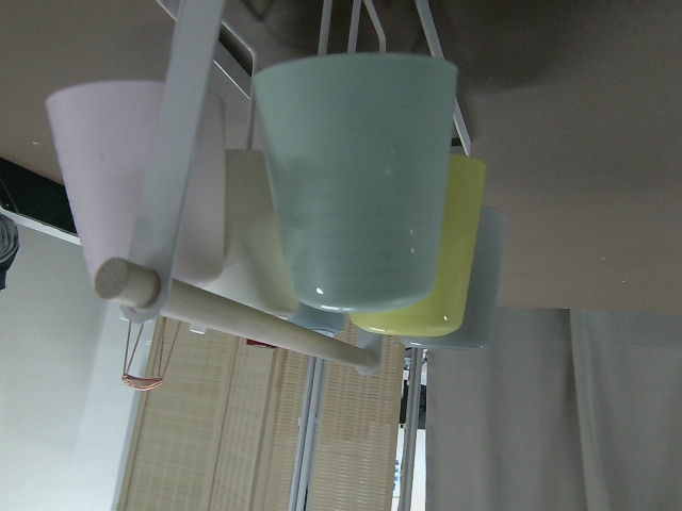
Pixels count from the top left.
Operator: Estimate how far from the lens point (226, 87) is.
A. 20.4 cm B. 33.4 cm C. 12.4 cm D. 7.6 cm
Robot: B. 33.4 cm
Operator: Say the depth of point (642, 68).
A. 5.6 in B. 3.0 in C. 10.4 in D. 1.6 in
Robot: C. 10.4 in
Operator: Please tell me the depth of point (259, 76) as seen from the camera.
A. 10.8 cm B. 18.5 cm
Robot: B. 18.5 cm
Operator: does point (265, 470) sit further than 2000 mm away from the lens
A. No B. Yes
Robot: A. No
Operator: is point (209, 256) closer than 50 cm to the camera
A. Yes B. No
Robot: A. Yes
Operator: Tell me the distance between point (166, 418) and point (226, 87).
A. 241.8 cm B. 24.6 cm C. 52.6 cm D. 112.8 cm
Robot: D. 112.8 cm
